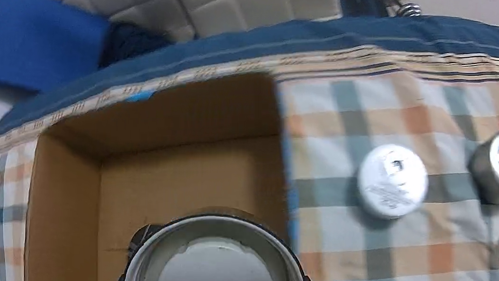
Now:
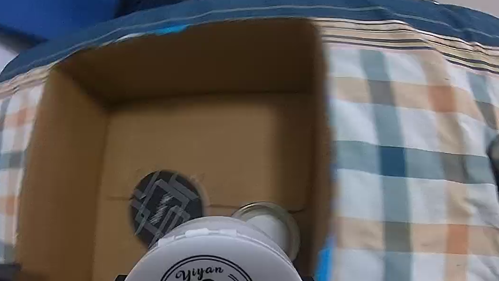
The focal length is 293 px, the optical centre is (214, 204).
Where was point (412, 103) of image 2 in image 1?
[387, 129]
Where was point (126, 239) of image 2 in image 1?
out of view
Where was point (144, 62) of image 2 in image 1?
[123, 123]
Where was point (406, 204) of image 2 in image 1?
[387, 231]
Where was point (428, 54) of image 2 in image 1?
[399, 76]
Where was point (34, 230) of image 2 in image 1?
out of view
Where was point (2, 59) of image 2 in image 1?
out of view
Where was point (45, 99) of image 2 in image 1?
[37, 164]
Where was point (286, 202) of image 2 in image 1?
hidden
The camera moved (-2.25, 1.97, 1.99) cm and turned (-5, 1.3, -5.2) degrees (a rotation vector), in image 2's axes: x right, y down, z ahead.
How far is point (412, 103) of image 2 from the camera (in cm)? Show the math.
Same point in image 1: (387, 129)
Lens distortion: too large to triangulate
Depth ≈ 23.4 cm
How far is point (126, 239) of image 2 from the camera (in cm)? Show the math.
Same point in image 1: out of view, so can't triangulate
Depth ≈ 30.4 cm
